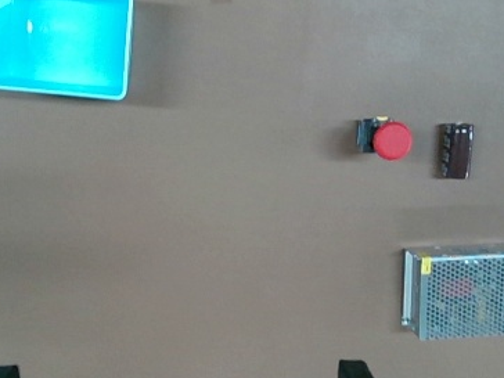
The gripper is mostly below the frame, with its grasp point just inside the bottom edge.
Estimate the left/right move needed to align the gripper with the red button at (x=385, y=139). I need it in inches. 7.0 inches to the right
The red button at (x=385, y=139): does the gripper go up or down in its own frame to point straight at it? up
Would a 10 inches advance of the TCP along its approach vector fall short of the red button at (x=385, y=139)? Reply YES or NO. YES
